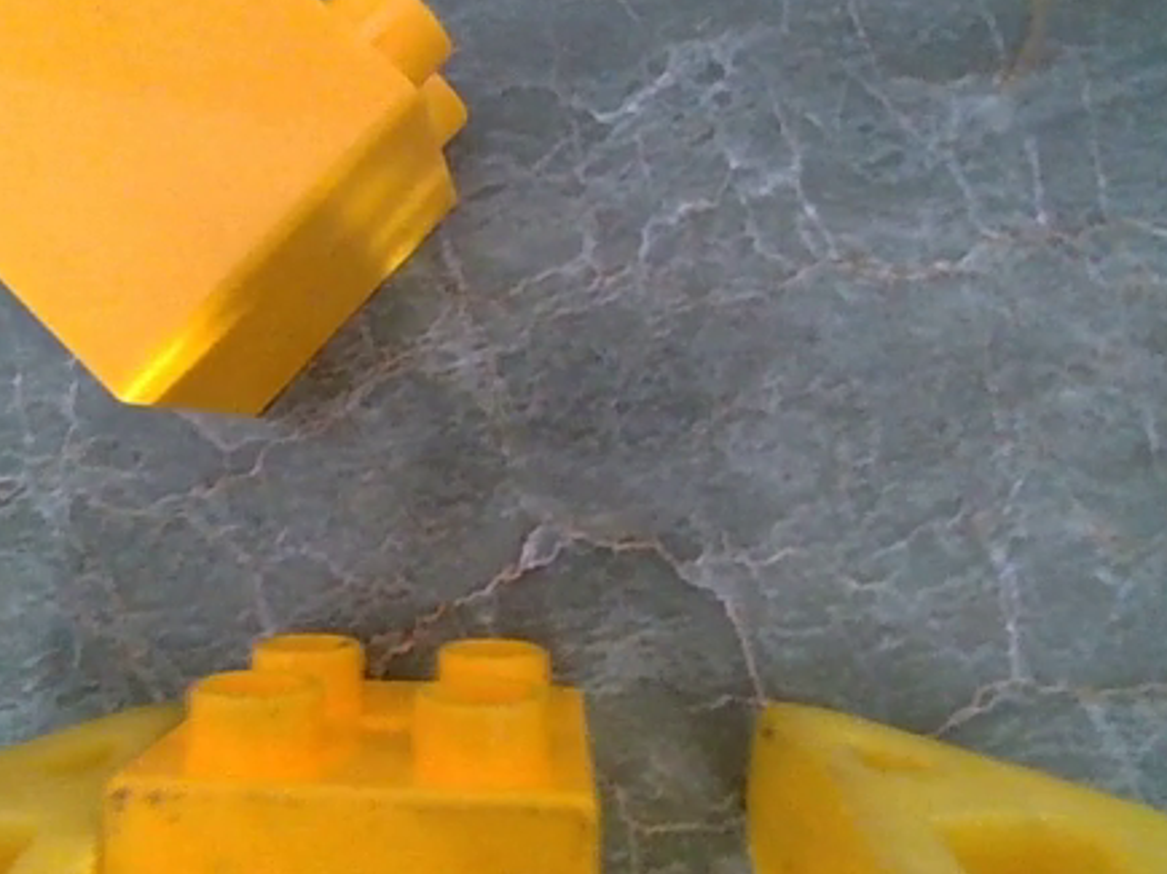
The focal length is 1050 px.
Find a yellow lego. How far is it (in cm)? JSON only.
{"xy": [347, 837], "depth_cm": 6.5}
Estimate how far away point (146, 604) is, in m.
0.10
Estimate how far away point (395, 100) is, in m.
0.07
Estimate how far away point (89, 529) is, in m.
0.10
